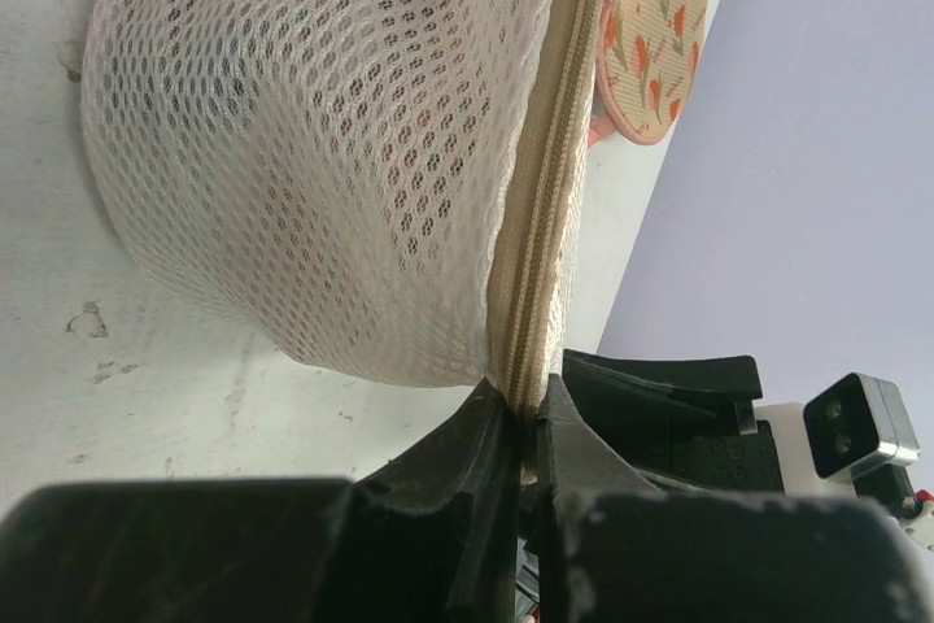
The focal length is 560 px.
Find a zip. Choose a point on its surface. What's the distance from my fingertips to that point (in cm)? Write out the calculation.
Where the fingertips would meet: pixel (527, 382), depth ≈ 14.9 cm
Zip: pixel (563, 78), depth ≈ 11.3 cm
Forward = object depth - fingertip depth = 11.3 - 14.9 = -3.6 cm
Right of the fingertips ≈ 0.8 cm
Down from the fingertips ≈ -6.5 cm
Straight-line distance = √(forward² + right² + down²) = √((-3.6)² + 0.8² + (-6.5)²) = 7.5 cm
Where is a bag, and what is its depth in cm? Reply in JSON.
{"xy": [334, 142], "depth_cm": 13.5}
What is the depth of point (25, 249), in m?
0.160
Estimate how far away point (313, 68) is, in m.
0.134
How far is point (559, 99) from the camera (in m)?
0.114
